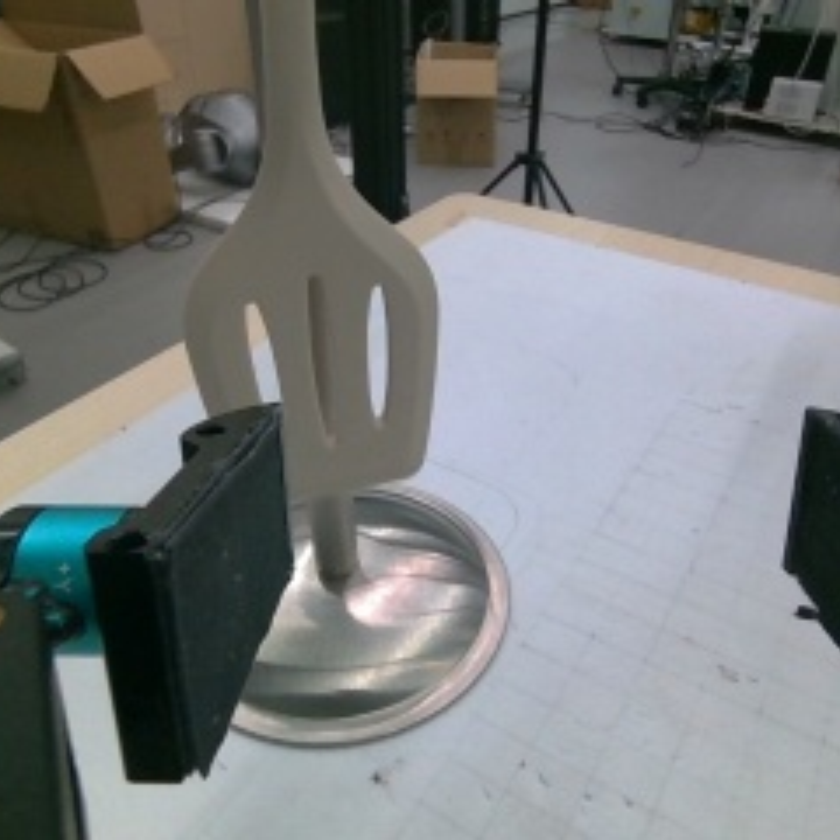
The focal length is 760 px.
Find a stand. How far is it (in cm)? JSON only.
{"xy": [530, 159], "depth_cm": 180.3}
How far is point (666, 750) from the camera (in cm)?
28.2
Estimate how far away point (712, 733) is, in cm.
28.8
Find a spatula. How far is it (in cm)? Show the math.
Position in the image: (313, 257)
Edges: (190, 294), (435, 294)
Size in pixels = 435 − 190 = 245 px
Actual size ≈ 7.7 cm
Distance from the camera = focal length × actual size / size in pixels = 760 × 7.7 / 245 = 23.9 cm
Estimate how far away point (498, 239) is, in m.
0.67
